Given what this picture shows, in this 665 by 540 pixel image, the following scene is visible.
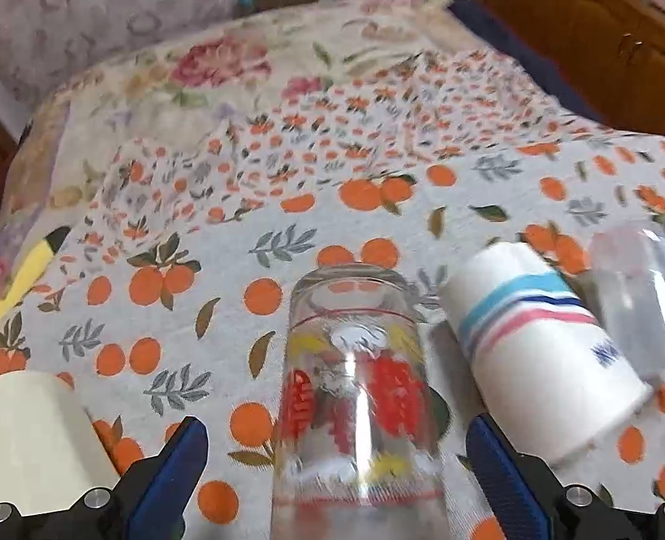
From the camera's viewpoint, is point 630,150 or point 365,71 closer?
point 630,150

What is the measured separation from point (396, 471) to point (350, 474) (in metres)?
0.014

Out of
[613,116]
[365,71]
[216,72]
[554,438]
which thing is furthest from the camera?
[613,116]

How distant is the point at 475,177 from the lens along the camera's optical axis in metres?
0.232

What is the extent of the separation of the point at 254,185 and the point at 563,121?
518mm

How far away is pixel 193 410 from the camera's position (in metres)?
0.169

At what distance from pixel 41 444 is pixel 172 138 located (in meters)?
0.709

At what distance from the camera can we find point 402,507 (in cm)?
9.4

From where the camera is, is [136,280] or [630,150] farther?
[630,150]

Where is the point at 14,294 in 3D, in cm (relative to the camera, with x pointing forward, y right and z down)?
(38.4, -43.8, 1.5)

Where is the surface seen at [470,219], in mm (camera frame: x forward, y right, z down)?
(215, 82, -32)

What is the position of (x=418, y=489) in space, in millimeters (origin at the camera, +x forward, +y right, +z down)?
(98, 26, 66)

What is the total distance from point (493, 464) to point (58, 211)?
2.506 feet

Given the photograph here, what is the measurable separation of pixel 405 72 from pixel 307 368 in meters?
0.763

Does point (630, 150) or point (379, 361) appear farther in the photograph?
point (630, 150)

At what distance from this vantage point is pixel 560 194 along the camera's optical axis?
0.223 metres

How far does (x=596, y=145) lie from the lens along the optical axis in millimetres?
251

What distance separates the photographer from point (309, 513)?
0.310ft

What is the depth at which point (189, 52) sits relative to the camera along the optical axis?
90.5cm

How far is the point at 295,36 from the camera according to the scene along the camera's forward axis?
888mm

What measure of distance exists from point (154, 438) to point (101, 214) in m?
0.480

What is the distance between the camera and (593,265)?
181 mm

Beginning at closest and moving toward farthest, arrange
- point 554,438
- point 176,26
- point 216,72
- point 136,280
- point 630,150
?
point 554,438 < point 136,280 < point 630,150 < point 216,72 < point 176,26
